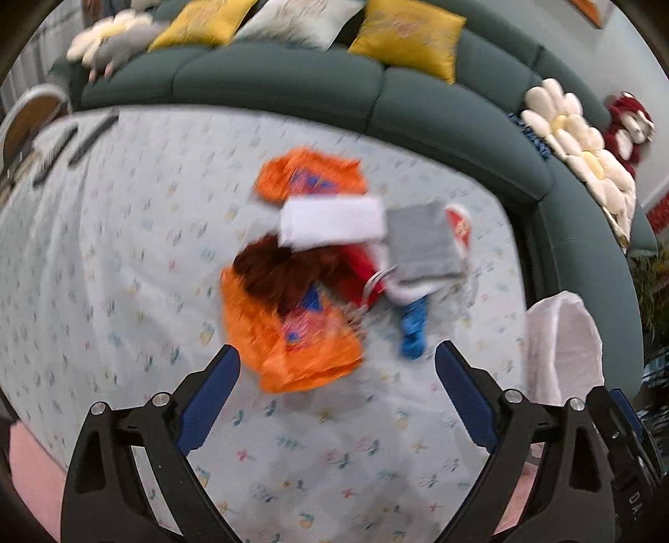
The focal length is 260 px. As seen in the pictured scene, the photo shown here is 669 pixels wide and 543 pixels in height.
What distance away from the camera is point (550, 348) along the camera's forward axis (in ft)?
0.749

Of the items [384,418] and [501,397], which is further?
[384,418]

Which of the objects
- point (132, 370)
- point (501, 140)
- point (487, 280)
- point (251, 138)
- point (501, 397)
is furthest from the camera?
point (501, 140)

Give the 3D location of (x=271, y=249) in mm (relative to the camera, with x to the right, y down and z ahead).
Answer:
(-53, -18, 209)

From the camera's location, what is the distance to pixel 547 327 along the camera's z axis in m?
0.247

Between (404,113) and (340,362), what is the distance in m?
0.722

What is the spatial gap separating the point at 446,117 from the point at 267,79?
55.7 cm

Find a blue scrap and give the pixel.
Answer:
(413, 330)

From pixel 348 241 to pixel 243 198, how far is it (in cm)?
14.8

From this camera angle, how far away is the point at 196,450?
15.7cm

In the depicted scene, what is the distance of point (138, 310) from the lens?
0.200 metres

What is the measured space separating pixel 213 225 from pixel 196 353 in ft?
0.455

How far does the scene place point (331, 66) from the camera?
2.078ft

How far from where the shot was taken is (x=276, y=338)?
0.196 m

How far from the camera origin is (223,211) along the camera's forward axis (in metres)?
0.270

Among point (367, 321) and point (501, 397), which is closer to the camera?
point (501, 397)

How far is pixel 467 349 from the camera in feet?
0.819

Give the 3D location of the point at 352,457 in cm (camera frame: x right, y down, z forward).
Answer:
(1.5, 16.5, 18.3)
